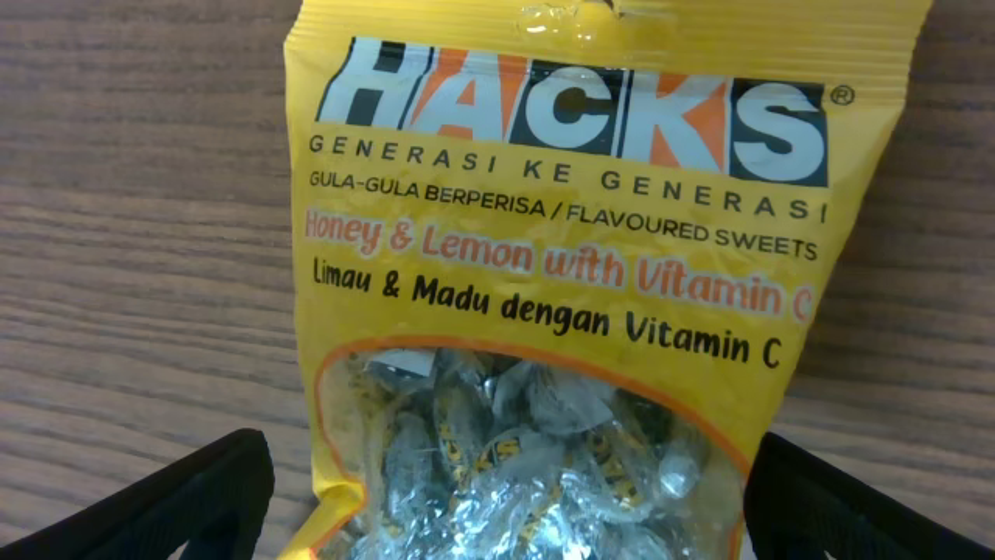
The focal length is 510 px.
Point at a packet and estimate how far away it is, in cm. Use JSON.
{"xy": [585, 164], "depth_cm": 8.4}
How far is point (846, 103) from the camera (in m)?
0.086
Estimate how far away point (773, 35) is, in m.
0.089
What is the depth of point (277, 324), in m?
0.129
